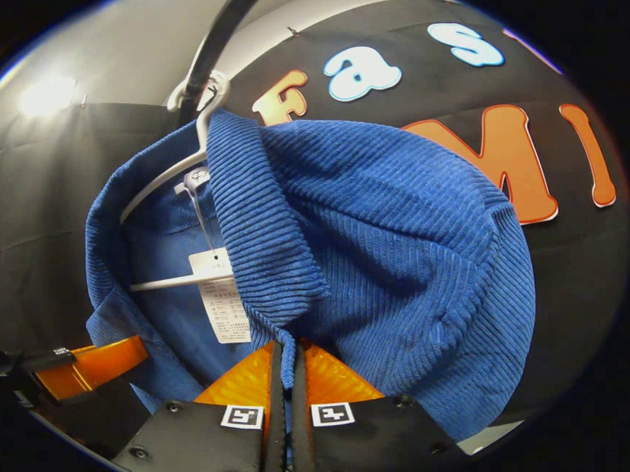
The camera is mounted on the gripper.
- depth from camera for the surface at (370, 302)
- Estimated at 125 millimetres.
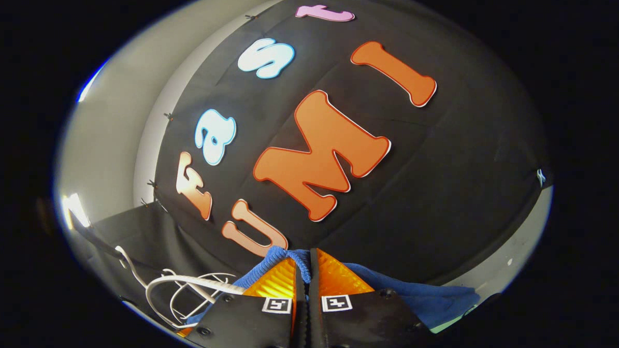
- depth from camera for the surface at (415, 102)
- Estimated at 377 millimetres.
